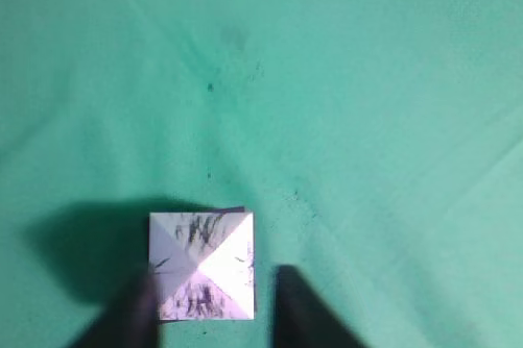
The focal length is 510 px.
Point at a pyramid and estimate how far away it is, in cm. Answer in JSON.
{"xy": [201, 266], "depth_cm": 29.2}
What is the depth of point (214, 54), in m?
0.407
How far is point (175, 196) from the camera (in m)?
0.382
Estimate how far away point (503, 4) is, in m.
0.415
